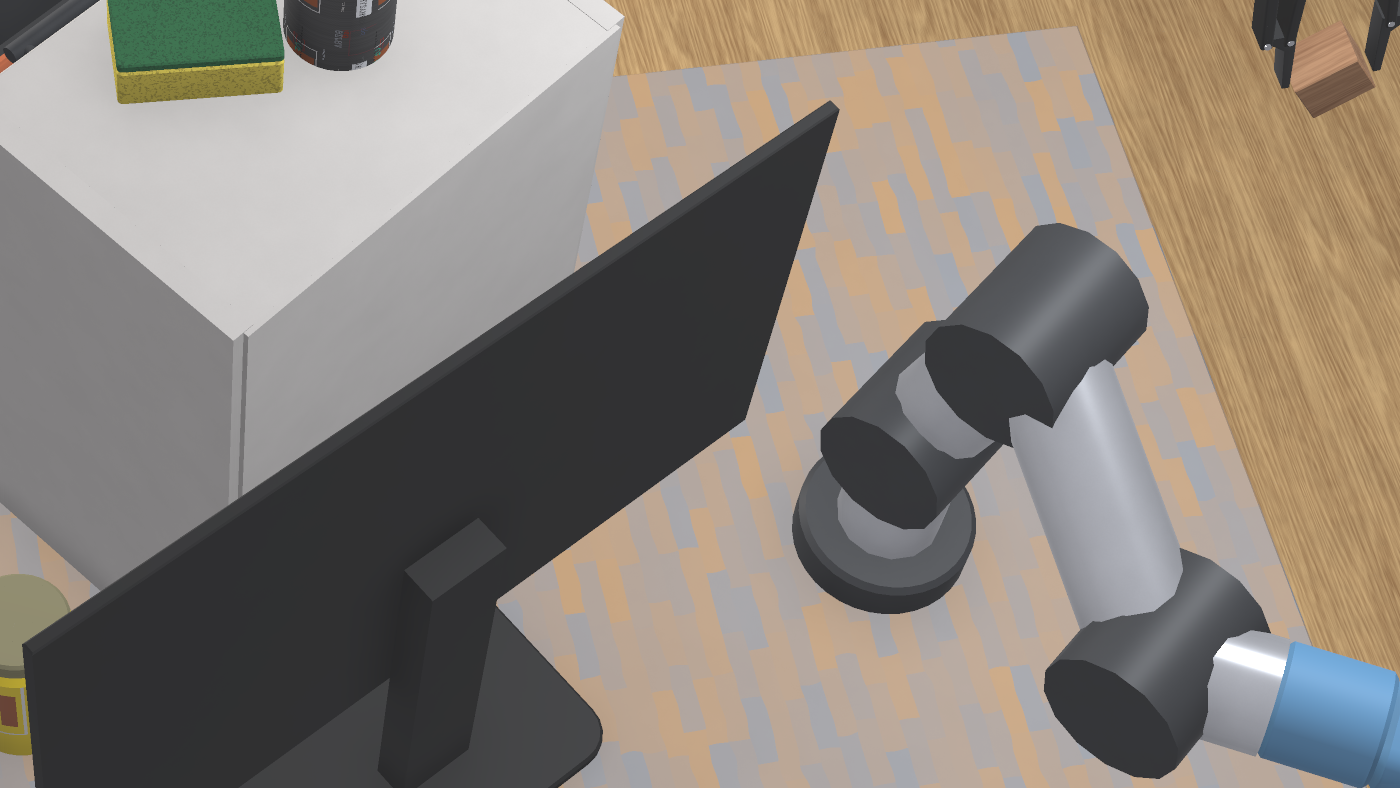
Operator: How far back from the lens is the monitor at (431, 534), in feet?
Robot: 5.6 feet
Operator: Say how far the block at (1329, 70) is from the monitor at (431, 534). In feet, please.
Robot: 2.2 feet
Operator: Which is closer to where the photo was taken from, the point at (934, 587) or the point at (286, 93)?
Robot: The point at (286, 93)
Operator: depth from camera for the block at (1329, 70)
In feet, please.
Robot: 6.4 feet
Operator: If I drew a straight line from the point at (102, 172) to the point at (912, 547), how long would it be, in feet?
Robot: 2.1 feet
